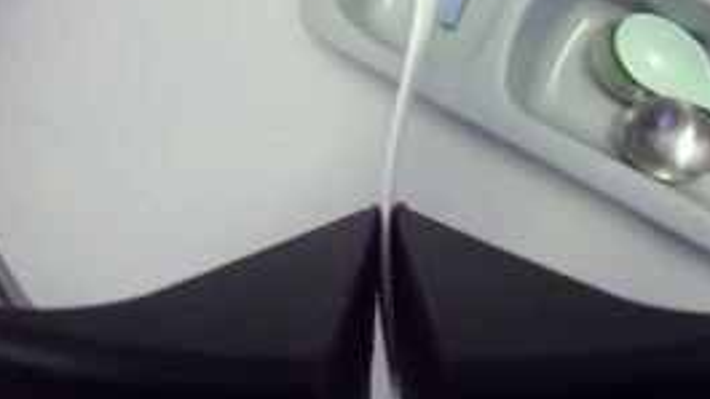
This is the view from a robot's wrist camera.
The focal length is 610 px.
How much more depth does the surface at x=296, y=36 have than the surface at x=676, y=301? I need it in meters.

0.086

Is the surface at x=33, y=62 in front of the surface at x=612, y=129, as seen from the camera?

Nope.

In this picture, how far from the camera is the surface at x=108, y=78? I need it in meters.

0.349

